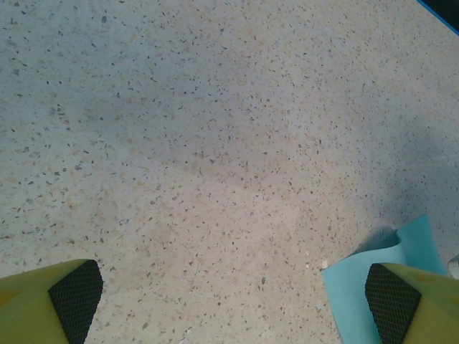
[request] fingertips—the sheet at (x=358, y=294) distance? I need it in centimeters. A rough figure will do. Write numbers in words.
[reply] twenty-three centimetres
